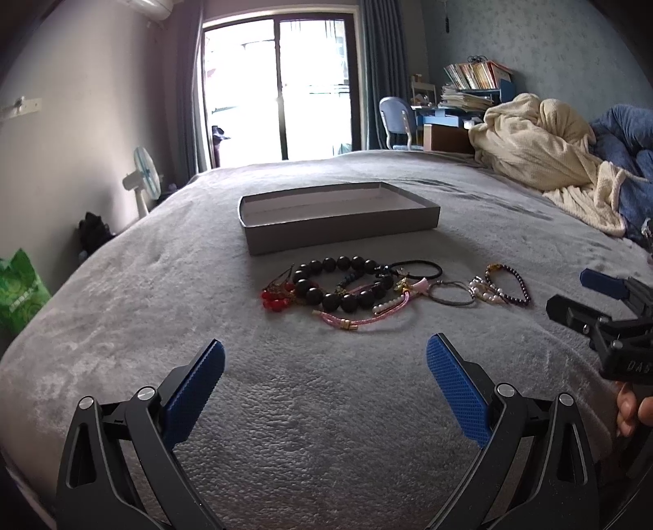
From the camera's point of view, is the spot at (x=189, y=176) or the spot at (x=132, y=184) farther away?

The spot at (x=189, y=176).

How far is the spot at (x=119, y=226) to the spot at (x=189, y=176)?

104 cm.

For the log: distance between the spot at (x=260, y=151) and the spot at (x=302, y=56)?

127 cm.

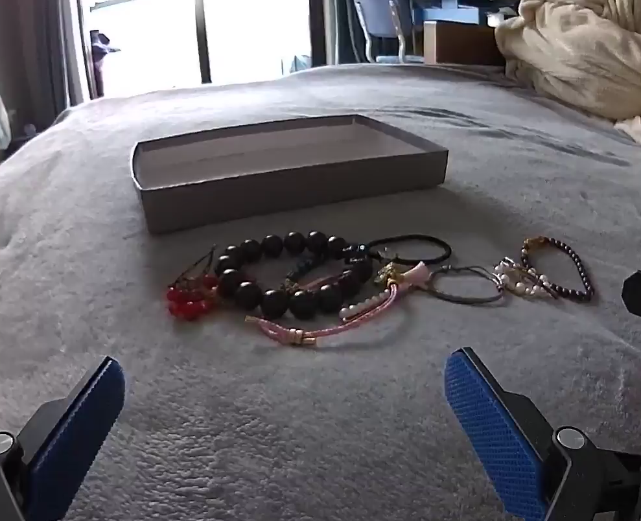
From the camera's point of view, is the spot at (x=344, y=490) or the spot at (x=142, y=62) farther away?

The spot at (x=142, y=62).

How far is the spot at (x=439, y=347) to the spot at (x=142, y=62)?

313 cm.

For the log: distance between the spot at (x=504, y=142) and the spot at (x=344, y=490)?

56 cm.

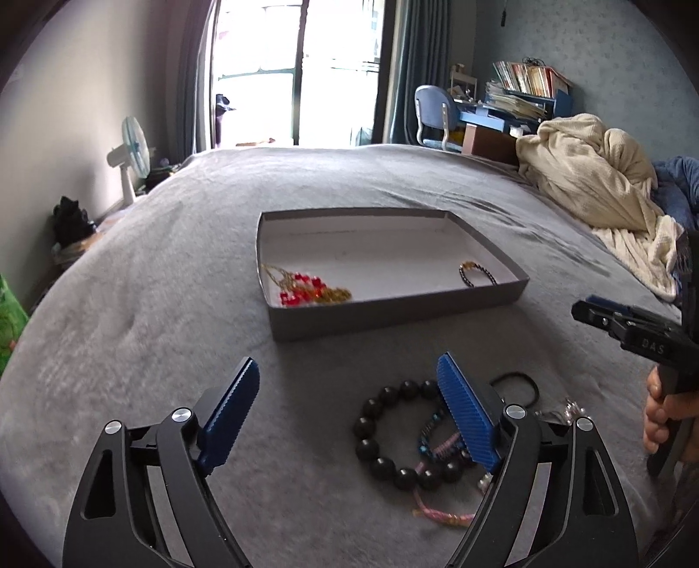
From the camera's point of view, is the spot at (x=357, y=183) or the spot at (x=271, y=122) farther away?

The spot at (x=271, y=122).

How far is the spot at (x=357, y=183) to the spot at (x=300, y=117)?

225 cm.

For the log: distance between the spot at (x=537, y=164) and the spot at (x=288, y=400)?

132 cm.

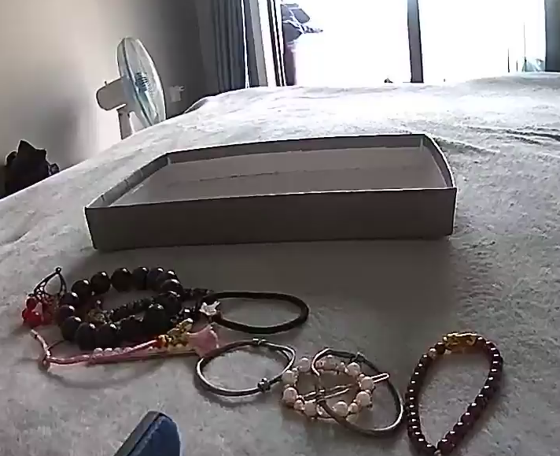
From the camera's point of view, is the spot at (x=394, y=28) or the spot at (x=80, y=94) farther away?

The spot at (x=394, y=28).

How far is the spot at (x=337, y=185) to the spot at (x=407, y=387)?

30 cm.

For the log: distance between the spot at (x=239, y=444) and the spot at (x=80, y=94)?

207 cm.

